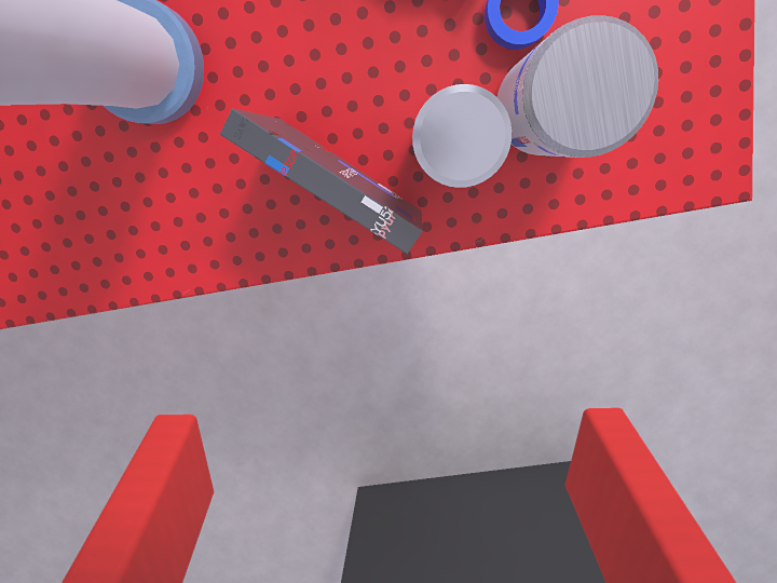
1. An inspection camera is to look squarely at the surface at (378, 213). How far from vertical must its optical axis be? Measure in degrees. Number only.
0
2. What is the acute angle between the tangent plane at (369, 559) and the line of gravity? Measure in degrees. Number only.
0
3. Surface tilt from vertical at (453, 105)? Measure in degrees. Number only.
90
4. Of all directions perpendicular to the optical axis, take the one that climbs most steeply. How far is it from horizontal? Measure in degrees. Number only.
17
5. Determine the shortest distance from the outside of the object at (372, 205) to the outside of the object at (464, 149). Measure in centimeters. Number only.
3
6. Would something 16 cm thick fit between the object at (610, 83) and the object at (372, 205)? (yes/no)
No
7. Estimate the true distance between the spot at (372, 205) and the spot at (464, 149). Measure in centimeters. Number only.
7
